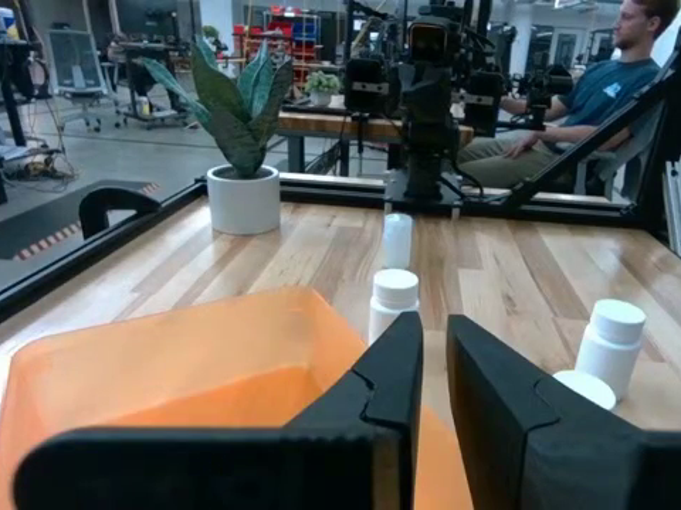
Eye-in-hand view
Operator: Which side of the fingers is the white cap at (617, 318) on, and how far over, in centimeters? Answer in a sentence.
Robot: The arm's lateral step to align the jaws with the white cap at (617, 318) is 14.7 cm right.
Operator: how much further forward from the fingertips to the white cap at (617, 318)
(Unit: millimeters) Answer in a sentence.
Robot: Ignoring sideways offset, the white cap at (617, 318) is ahead of the fingertips along the gripper's axis by 197 mm.
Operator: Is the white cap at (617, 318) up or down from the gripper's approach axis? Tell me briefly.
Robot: You'd move down.
